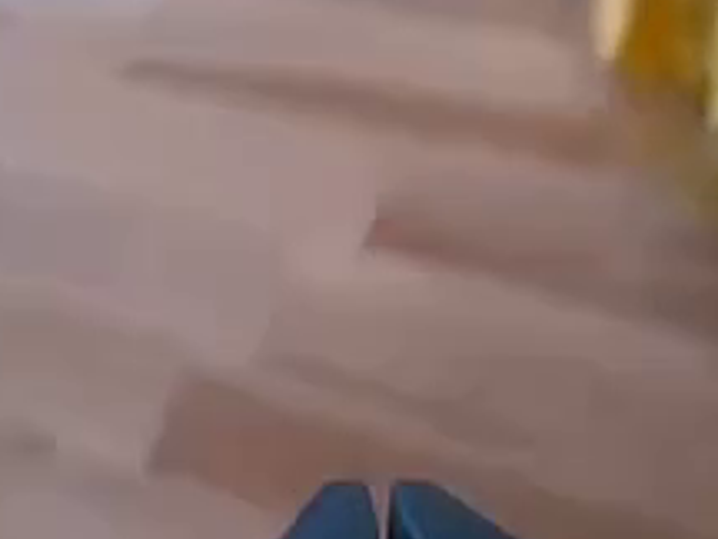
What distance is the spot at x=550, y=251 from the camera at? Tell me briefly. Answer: 0.342 m from the camera.
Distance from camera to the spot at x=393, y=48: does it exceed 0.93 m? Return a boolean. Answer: False
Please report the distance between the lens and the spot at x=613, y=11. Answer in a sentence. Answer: That's 0.300 m.
